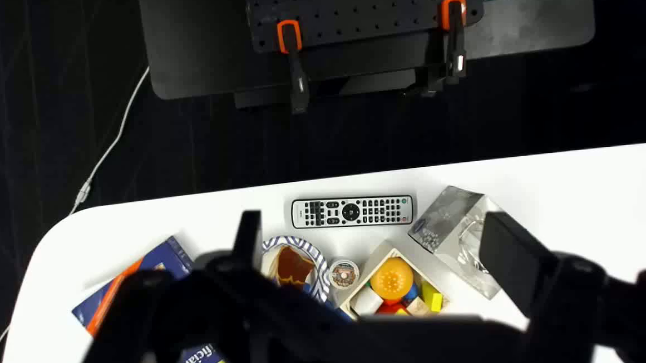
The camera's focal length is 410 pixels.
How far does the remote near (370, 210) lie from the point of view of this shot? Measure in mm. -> 676 mm
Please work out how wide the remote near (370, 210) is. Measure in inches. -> 1.9 in
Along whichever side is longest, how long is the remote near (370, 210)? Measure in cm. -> 20.0 cm
